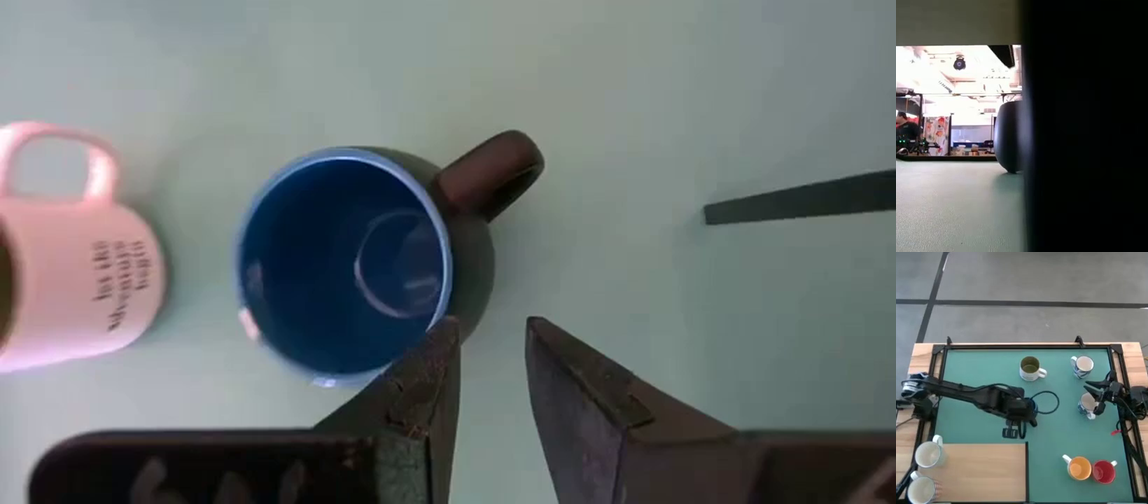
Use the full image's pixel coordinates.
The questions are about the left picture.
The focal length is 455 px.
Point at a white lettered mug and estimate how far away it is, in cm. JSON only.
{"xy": [63, 266], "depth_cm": 22.4}
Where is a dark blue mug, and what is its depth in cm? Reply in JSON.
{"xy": [343, 266], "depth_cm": 21.8}
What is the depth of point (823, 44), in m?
0.23
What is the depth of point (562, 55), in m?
0.25
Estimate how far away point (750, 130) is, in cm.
23.5
